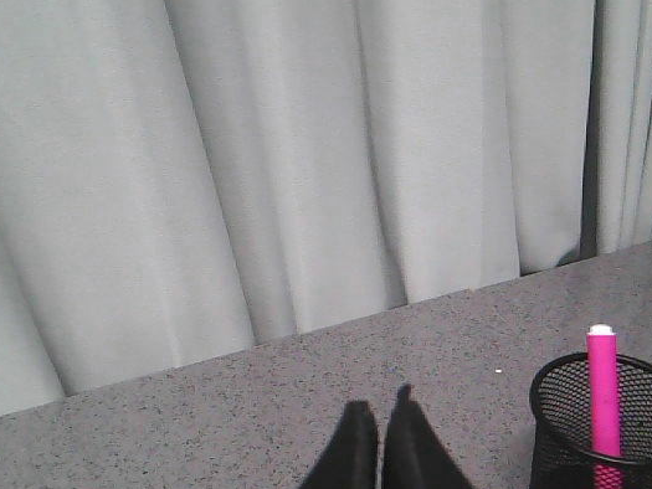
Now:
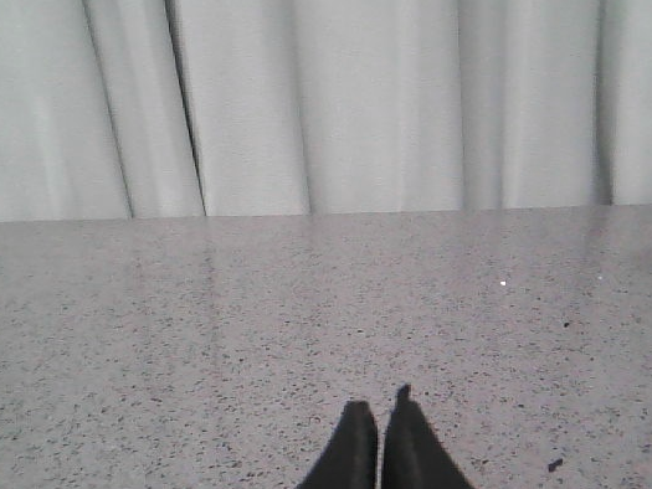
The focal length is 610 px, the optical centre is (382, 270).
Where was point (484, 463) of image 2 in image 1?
out of view
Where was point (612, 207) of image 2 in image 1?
[409, 312]
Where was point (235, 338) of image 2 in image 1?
out of view
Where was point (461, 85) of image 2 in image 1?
[225, 218]
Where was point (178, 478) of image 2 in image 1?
out of view
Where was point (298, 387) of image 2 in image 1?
out of view
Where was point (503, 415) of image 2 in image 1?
out of view
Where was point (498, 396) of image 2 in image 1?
out of view
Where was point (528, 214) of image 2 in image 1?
[326, 342]
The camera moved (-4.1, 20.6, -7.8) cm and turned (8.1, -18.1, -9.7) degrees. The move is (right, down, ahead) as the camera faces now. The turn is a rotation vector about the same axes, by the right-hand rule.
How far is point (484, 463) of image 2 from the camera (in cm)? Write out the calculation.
In image 1: out of view, so can't triangulate
Depth ≈ 25.8 cm
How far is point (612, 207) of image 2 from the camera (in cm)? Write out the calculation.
In image 1: (409, 312)
Lens distortion: small
Corrected for the turn = (409, 312) rotated by (-8.1, 18.1, 9.7) degrees = (598, 428)
Parallax in y = 428 - 207 = 221 px
Pixels from centre = 428 - 270 = 158 px
Depth = (focal length · move down - pixels from centre · move ahead) / parallax = (610 · 20.6 - 158 · (-7.8)) / 221 = (12566 - (-1232.4)) / 221 = 13798.4 / 221 = 62.4 cm
